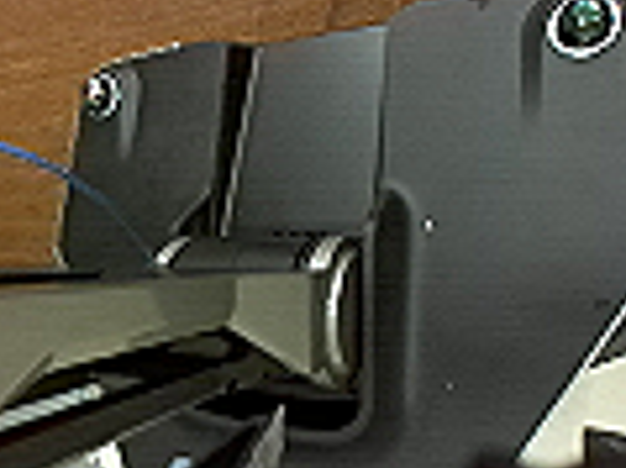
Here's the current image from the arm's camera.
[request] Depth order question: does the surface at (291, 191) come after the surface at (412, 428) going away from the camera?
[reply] Yes
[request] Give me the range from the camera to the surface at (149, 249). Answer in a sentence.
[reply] The estimated depth of the surface at (149, 249) from the camera is 54.4 cm.
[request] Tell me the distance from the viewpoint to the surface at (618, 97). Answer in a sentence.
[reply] The distance from the camera to the surface at (618, 97) comes out to 36.7 cm.
